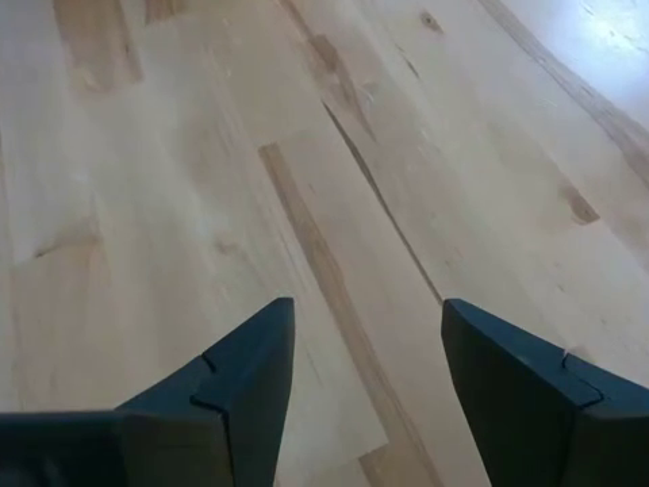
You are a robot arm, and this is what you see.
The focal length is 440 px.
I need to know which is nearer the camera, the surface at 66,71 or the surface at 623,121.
surface at 623,121
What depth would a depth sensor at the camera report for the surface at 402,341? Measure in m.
0.182
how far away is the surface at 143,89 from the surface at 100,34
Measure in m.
0.065
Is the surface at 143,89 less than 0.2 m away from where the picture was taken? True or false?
False.
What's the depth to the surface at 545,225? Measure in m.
0.199
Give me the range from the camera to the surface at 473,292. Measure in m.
0.188
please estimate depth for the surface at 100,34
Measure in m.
0.288
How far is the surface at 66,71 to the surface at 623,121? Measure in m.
0.321
